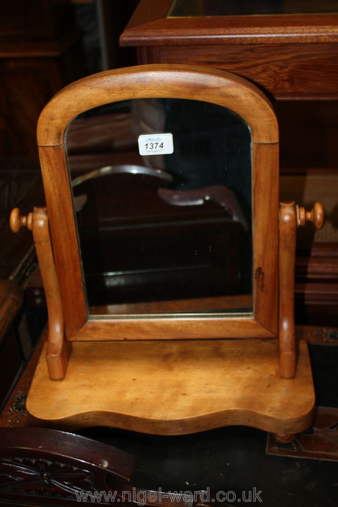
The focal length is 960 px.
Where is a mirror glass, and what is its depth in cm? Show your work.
Location: (163, 206)
Opposite edges: (140, 98), (183, 312)
Size in pixels = sqrt((183 - 140)**2 + (312 - 98)**2) = 218 px
True size ~ 32.5 cm
Depth = focal length * true size / size in pixels = 960 * 32.5 / 218 = 143.1 cm
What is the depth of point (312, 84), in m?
1.459
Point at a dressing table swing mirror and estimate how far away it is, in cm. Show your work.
Location: (167, 257)
Opposite edges: (145, 67), (185, 432)
Size in pixels = sqrt((185 - 145)**2 + (432 - 67)**2) = 367 px
True size ~ 54.5 cm
Depth = focal length * true size / size in pixels = 960 * 54.5 / 367 = 142.6 cm
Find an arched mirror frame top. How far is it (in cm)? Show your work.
Location: (262, 198)
Opposite edges: (142, 66), (185, 336)
Size in pixels = sqrt((185 - 142)**2 + (336 - 66)**2) = 273 px
True size ~ 37.8 cm
Depth = focal length * true size / size in pixels = 960 * 37.8 / 273 = 132.9 cm
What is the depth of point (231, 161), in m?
1.354
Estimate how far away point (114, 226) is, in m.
1.427
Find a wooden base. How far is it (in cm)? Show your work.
Location: (174, 388)
Opposite edges: (30, 388), (312, 386)
Size in pixels = sqrt((312 - 30)**2 + (388 - 386)**2) = 282 px
True size ~ 42.4 cm
Depth = focal length * true size / size in pixels = 960 * 42.4 / 282 = 144.3 cm
